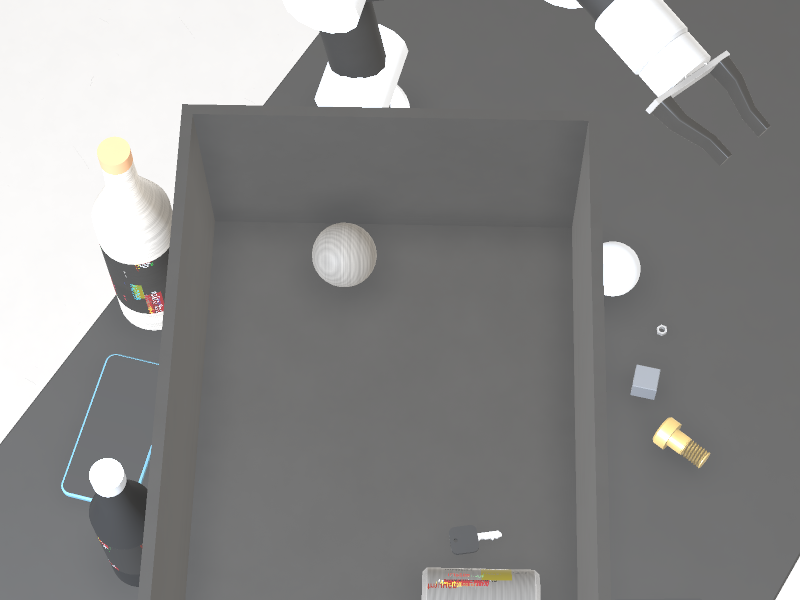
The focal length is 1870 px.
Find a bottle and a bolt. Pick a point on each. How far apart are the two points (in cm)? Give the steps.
Bottle: at (133, 234), depth ≈ 175.8 cm
Bolt: at (679, 442), depth ≈ 184.9 cm
Offset across the image ≈ 56.4 cm
Depth offset = 184.9 − 175.8 = 9.1 cm
Total distance = √(offset across the image² + depth offset²) = √(56.4² + 9.1²) = 57.1 cm
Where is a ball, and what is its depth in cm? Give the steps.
Location: (619, 268)
Edges: (622, 243), (622, 294)
Apparent size = 294 − 243 = 51 px
Actual size ≈ 5.2 cm
Distance from the camera = focal length × actual size ÷ apparent size = 1870 × 5.2 ÷ 51 = 190.7 cm
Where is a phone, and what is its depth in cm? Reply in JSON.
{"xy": [115, 424], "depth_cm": 188.1}
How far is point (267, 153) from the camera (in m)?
1.855
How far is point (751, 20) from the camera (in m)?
2.094
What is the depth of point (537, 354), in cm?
191.6
